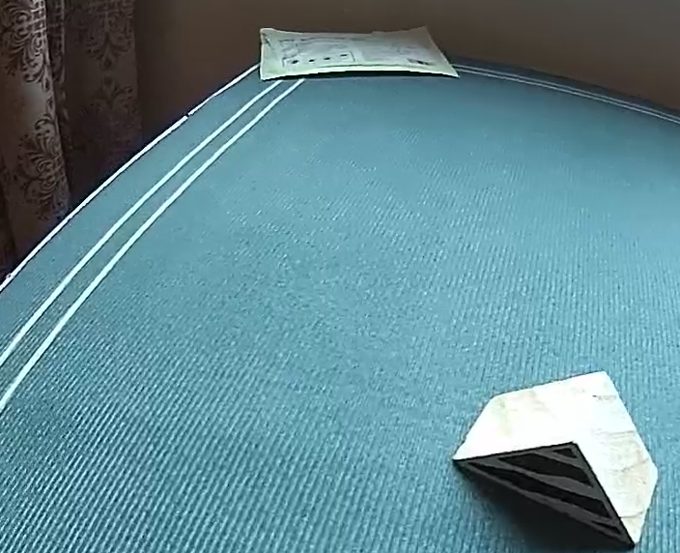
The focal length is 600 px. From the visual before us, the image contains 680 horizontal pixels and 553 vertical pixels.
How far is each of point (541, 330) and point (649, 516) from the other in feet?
0.27

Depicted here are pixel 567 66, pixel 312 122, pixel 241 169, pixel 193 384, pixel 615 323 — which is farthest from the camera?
pixel 567 66

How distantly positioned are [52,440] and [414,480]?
0.11 metres

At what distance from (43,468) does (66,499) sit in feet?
0.05

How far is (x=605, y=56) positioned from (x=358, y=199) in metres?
0.34

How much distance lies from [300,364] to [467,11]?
42.5 cm

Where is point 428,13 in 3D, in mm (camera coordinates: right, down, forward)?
(69, -246, 508)

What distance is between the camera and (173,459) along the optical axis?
162 millimetres

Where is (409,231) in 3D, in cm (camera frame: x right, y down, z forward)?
(2.9, -2.0, 25.6)

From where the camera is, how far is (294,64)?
1.417 feet

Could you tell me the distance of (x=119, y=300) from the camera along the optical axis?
220 millimetres

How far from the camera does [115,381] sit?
0.19 meters

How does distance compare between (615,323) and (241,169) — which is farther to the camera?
(241,169)

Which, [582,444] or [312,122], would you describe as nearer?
[582,444]

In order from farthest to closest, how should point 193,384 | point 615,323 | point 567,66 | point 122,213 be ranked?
point 567,66 > point 122,213 > point 615,323 > point 193,384

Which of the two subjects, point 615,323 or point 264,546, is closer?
point 264,546

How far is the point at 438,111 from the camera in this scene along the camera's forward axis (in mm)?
373

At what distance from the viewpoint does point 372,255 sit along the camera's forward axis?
0.791ft

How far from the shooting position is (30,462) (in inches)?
6.29

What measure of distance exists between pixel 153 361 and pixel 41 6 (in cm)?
47.5

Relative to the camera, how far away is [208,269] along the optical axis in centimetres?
23.4

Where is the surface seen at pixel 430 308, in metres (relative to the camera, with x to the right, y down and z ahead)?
(0.033, 0.012, 0.215)

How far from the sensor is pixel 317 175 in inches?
11.65
